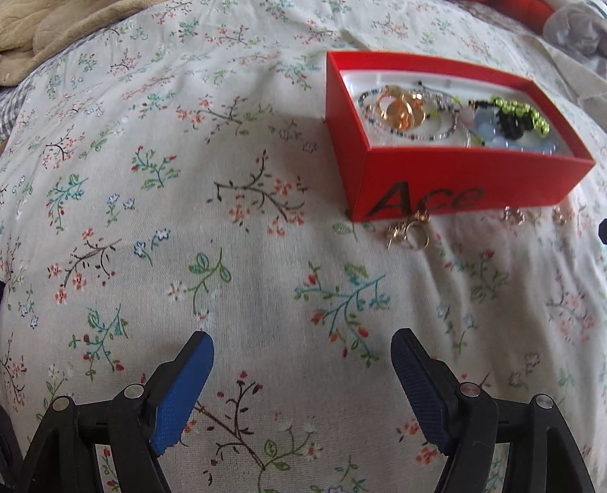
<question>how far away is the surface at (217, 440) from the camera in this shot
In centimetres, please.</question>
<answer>9.8</answer>
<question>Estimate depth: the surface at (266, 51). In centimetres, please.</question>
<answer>24.4</answer>
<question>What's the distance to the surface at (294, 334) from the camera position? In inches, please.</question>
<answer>4.8</answer>
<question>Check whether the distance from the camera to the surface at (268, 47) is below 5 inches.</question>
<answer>No.</answer>
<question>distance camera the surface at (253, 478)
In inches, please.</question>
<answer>3.5</answer>
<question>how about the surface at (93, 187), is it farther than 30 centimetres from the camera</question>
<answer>No.</answer>
